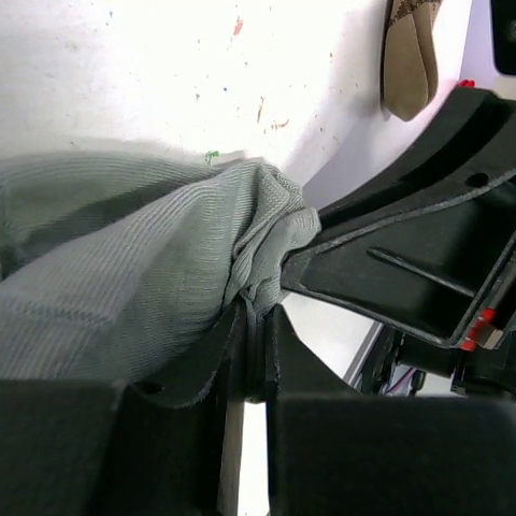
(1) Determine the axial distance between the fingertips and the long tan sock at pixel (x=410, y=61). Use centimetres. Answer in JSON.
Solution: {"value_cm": 15.2}
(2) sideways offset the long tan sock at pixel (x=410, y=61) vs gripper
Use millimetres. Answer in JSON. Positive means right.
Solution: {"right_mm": 78}
